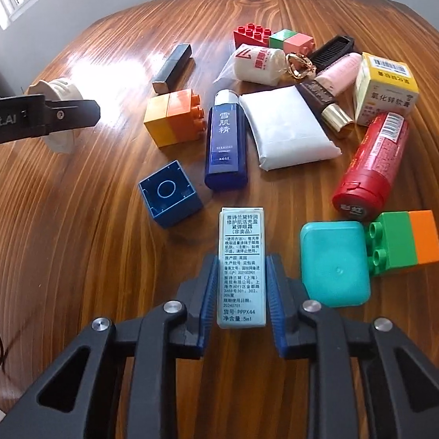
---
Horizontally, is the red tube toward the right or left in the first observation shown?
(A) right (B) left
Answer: A
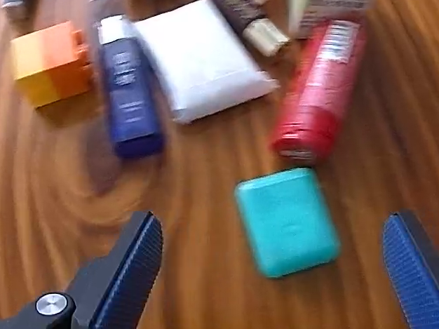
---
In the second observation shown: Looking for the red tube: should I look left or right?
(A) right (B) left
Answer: A
